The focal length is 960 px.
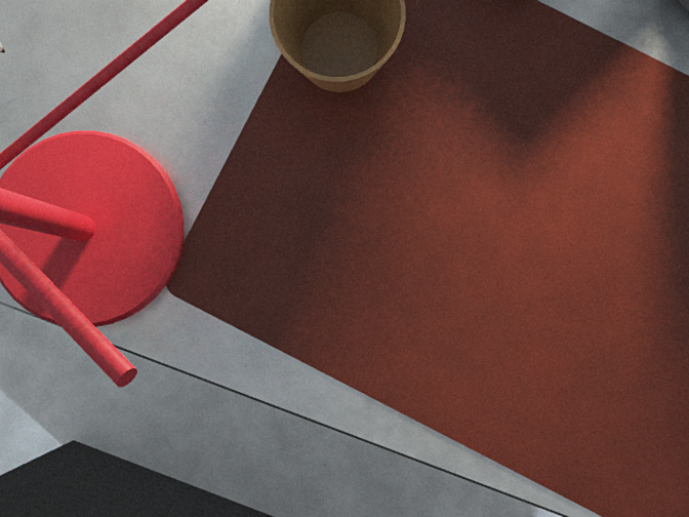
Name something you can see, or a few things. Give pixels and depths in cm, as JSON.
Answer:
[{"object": "cup", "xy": [337, 38], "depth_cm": 71.4}]

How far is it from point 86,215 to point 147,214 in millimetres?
44

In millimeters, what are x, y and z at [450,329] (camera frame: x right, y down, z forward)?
(78, 53, 707)

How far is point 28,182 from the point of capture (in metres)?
0.70

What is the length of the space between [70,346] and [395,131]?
3.541 ft

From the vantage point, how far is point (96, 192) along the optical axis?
0.70 metres

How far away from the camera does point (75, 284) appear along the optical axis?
69.8cm

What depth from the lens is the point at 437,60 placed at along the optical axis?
2.351 ft

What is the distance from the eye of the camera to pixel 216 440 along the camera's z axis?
1.62 meters

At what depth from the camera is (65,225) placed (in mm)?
629

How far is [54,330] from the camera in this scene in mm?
1637

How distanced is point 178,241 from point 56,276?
9.2 centimetres

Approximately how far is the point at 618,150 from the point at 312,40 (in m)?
0.24

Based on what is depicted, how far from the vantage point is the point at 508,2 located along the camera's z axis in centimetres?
71.8

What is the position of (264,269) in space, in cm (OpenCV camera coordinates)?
(-6.0, 0.8, 71.1)
